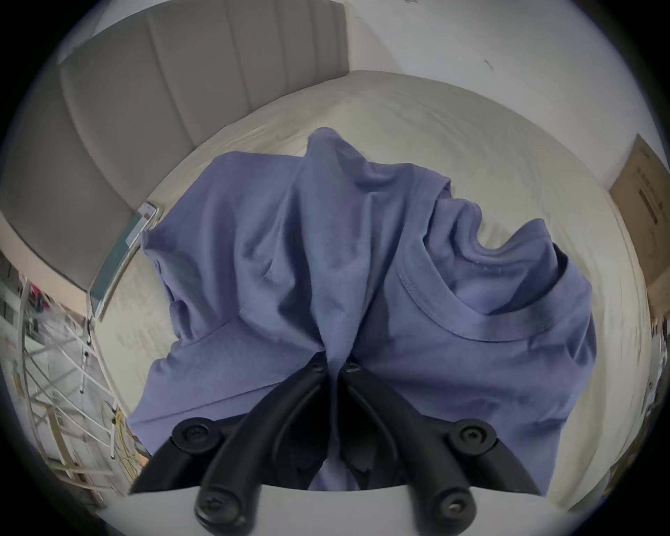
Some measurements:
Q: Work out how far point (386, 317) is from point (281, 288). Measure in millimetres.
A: 68 millimetres
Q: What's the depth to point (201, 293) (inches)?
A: 5.0 inches
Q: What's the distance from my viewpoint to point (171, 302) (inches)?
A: 4.8 inches
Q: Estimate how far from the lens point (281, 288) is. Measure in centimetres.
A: 12.0 centimetres
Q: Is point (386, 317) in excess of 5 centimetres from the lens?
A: Yes
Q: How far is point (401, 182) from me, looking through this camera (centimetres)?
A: 15.3 centimetres
